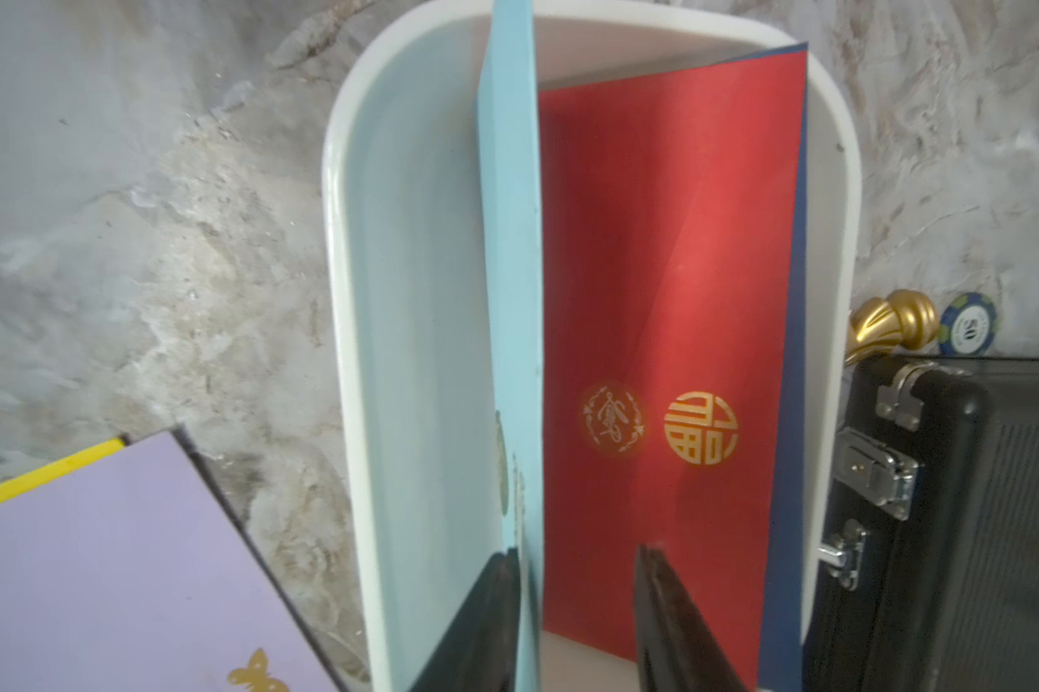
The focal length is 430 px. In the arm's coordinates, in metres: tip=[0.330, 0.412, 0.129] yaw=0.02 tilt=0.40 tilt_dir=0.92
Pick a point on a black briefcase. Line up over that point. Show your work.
Black briefcase: pixel (1009, 549)
Spot straight below the gripper: (521, 407)
Gap right in the picture ≈ 0.215 m
Gap up in the picture ≈ -0.057 m
Picture right, in the arm's axes = (cos(yaw), sin(yaw)) = (cos(0.02), sin(0.02)) = (1.000, 0.020)
Picture up, in the arm's axes = (-sin(yaw), cos(yaw)) = (-0.020, 1.000)
Move = gap right × picture right + gap up × picture up = 0.215 × (1.000, 0.020) + (-0.057) × (-0.020, 1.000) = (0.216, -0.053) m
Goal = tip + move = (0.330, 0.412) + (0.216, -0.053) = (0.546, 0.359) m
Length of the move = √(0.216² + (-0.053)²) = 0.222 m
Lined up to begin with (within 0.02 m)? 0.222 ≥ 0.02, so no
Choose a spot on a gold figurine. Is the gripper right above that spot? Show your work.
Gold figurine: pixel (890, 322)
Spot straight below the gripper: (521, 407)
Gap right in the picture ≈ 0.182 m
Gap up in the picture ≈ 0.036 m
Picture right, in the arm's axes = (cos(yaw), sin(yaw)) = (cos(0.02), sin(0.02)) = (1.000, 0.020)
Picture up, in the arm's axes = (-sin(yaw), cos(yaw)) = (-0.020, 1.000)
Move = gap right × picture right + gap up × picture up = 0.182 × (1.000, 0.020) + 0.036 × (-0.020, 1.000) = (0.181, 0.040) m
Goal = tip + move = (0.330, 0.412) + (0.181, 0.040) = (0.511, 0.452) m
Length of the move = √(0.181² + 0.040²) = 0.185 m
Lined up (within 0.02 m)? 0.185 ≥ 0.02, so no
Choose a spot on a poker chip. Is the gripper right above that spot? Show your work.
Poker chip: pixel (971, 319)
Spot straight below the gripper: (521, 407)
Gap right in the picture ≈ 0.259 m
Gap up in the picture ≈ 0.034 m
Picture right, in the arm's axes = (cos(yaw), sin(yaw)) = (cos(0.02), sin(0.02)) = (1.000, 0.020)
Picture up, in the arm's axes = (-sin(yaw), cos(yaw)) = (-0.020, 1.000)
Move = gap right × picture right + gap up × picture up = 0.259 × (1.000, 0.020) + 0.034 × (-0.020, 1.000) = (0.258, 0.039) m
Goal = tip + move = (0.330, 0.412) + (0.258, 0.039) = (0.588, 0.451) m
Length of the move = √(0.258² + 0.039²) = 0.261 m
Lined up (within 0.02 m)? 0.261 ≥ 0.02, so no
